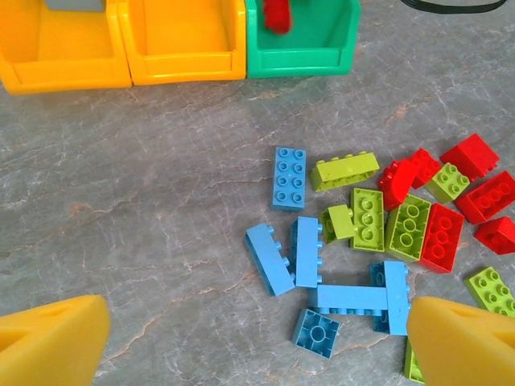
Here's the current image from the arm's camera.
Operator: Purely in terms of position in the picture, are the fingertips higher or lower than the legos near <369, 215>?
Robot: lower
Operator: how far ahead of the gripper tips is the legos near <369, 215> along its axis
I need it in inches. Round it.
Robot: 9 inches
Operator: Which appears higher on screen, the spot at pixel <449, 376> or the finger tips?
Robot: the finger tips
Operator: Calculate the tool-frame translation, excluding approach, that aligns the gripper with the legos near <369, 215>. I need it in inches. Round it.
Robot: 5 inches to the right, then 4 inches down
